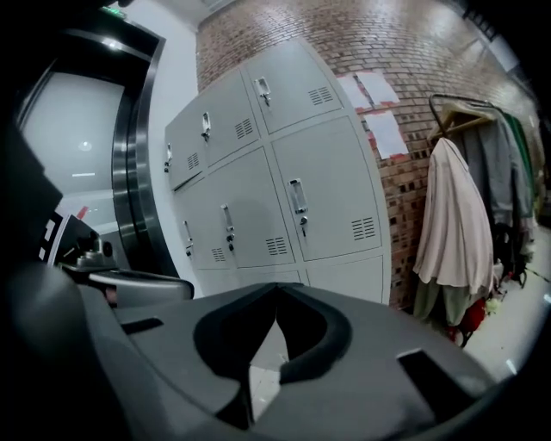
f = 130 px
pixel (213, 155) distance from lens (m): 0.471
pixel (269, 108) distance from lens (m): 0.369
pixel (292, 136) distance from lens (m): 0.367
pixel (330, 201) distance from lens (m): 0.369
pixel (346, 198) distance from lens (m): 0.352
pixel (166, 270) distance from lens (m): 0.523
